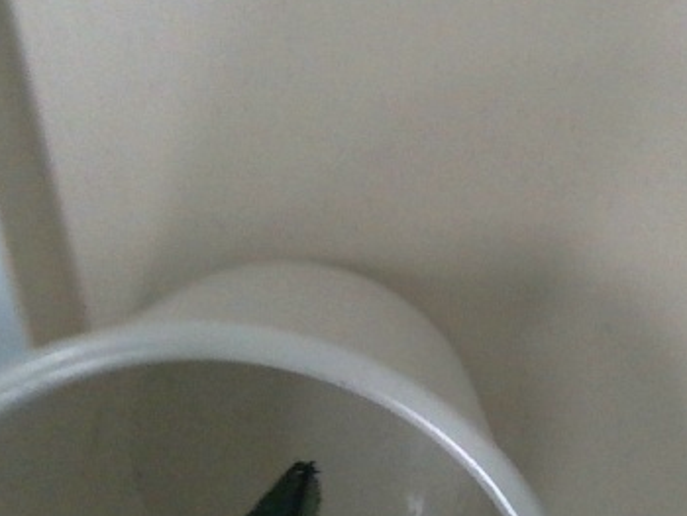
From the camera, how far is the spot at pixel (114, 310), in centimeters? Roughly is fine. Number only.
18
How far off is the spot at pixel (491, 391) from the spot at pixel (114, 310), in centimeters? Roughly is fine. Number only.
9
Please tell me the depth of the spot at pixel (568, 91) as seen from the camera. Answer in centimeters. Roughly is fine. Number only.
17
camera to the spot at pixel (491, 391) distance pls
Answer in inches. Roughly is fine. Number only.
7
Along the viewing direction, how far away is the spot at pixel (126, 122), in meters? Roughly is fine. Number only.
0.17
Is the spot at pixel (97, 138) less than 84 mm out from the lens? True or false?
false
